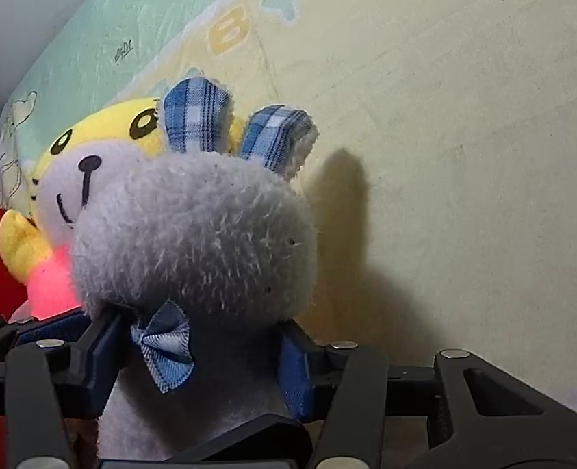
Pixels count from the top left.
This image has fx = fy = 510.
<question>From the camera's point of view, is the bed at (503, 162) or the spot at (154, 372) farther away? Reply in plain English.</question>
<answer>I'd go with the bed at (503, 162).</answer>
<question>How far from the camera would you say the spot at (469, 57) is? Use metres. Reply in plain English.</question>
<answer>About 0.203m.</answer>
<question>Distance from the spot at (378, 270) to the bed at (503, 162)? Use metres. Reply in plain English.</question>
<answer>Best guess: 0.066m.</answer>
<question>How far does the spot at (178, 371) sit from the spot at (154, 372)? Use metres. Reply in plain English.</question>
<answer>0.007m</answer>
<question>Depth-wise, the spot at (284, 29) or the spot at (378, 270): which comes first? Reply in plain English.</question>
<answer>The spot at (378, 270) sits closer.</answer>
<question>Let me know the depth of the spot at (97, 124). Use metres. Reply in plain English.</question>
<answer>0.246m, roughly.</answer>
<question>Is the separation between the spot at (544, 378) and the camera under 0.3m?</question>
<answer>yes</answer>
